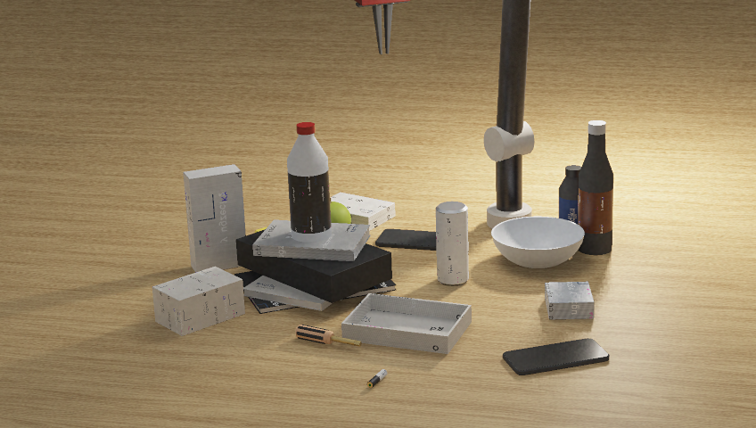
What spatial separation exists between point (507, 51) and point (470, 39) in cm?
151.4

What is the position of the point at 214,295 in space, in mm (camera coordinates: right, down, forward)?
(-258, 129, 2338)

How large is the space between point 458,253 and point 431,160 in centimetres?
67.2

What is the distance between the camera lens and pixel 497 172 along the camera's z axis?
105.45 inches

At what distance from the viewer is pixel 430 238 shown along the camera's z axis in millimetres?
2652

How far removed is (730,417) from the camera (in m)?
2.008

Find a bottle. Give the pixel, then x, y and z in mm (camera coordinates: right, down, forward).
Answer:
(308, 187), at (-112, -43, 2397)

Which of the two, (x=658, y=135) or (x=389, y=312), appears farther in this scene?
(x=658, y=135)

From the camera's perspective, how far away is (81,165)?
3.147 metres

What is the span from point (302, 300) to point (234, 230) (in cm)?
24.1

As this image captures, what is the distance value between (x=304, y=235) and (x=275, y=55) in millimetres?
1630

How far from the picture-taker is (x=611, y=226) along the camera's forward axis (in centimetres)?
256.7

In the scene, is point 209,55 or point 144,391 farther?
point 209,55

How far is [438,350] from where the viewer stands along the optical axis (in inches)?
87.71

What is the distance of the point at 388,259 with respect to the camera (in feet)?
7.968

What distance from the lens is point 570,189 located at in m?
2.614

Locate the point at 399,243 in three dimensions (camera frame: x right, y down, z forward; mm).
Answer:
(39, 53, 2633)

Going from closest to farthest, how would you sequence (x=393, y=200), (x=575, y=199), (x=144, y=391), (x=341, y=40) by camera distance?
(x=144, y=391) < (x=575, y=199) < (x=393, y=200) < (x=341, y=40)
